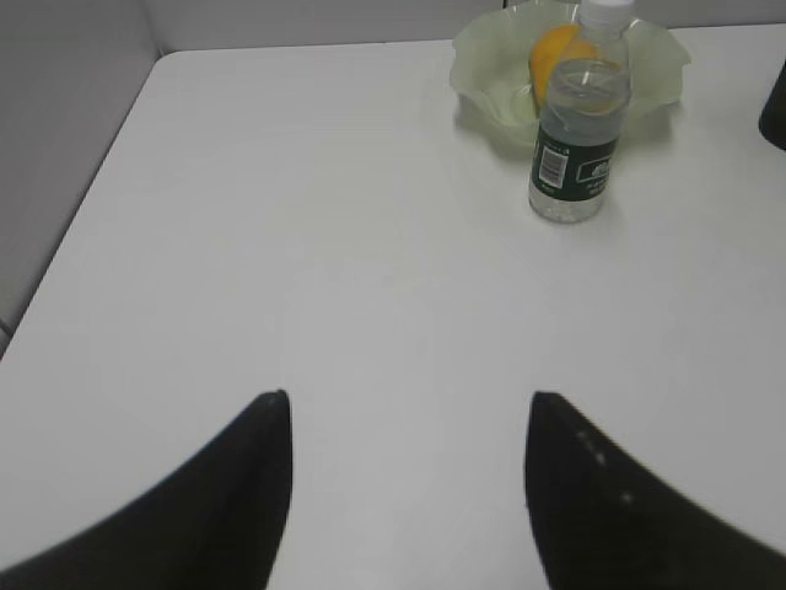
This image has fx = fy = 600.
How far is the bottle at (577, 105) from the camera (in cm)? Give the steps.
Real span ~ 5.4 cm
Opposite edges: (546, 98), (624, 118)
Apparent span = sqrt((624 - 546)**2 + (118 - 98)**2) = 81 px
Depth = focal length * real span / apparent span = 600 * 5.4 / 81 = 40.0 cm
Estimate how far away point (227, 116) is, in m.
0.609
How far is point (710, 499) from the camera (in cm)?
33.3
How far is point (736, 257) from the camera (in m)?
0.448
